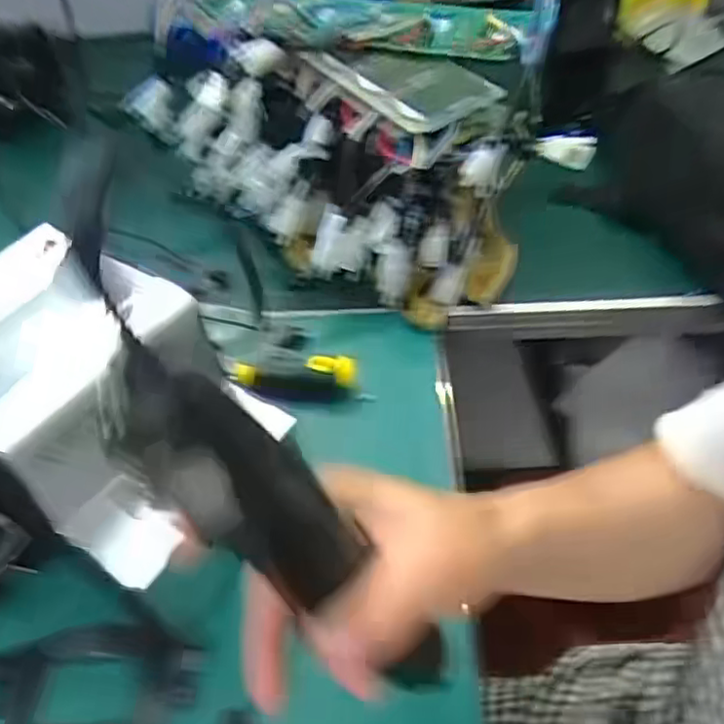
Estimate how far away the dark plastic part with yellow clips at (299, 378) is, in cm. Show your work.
Edge pixels: (230, 378), (358, 378)
True span ≈ 9.0 cm
Span in the image = 358 - 230 = 128 px
Focal length ≈ 650 px
Depth = focal length * true span / span in the image = 650 * 9.0 / 128 = 45.7 cm
